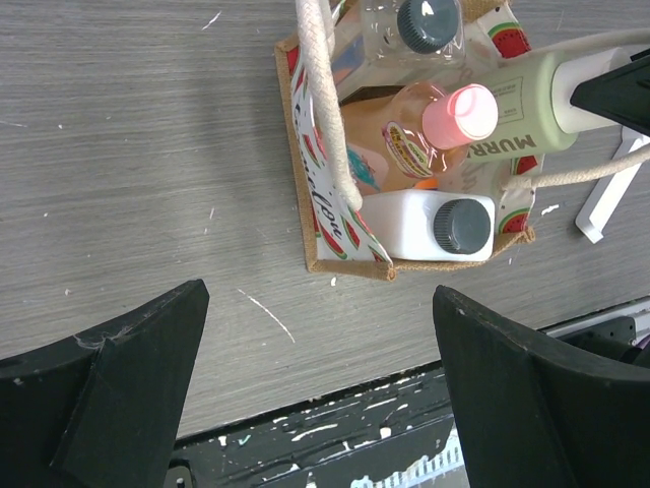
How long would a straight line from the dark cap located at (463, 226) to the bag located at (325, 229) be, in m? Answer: Around 0.124 m.
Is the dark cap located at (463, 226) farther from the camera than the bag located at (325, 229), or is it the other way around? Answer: The bag.
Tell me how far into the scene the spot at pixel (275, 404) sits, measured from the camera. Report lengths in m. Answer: Around 0.395 m.
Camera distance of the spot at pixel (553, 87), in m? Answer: Around 0.264 m.
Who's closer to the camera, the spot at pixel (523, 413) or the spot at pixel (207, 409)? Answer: The spot at pixel (523, 413).
